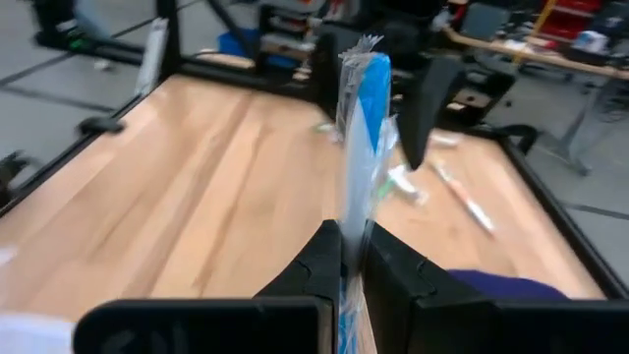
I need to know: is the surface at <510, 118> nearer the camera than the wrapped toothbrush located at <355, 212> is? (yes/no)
No.

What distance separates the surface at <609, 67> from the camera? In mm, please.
2053 millimeters.

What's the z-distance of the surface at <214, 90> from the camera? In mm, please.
645 millimeters.

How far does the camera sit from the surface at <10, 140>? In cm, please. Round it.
162 centimeters.

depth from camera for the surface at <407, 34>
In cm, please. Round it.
21 centimeters.

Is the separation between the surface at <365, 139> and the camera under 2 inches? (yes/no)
No.

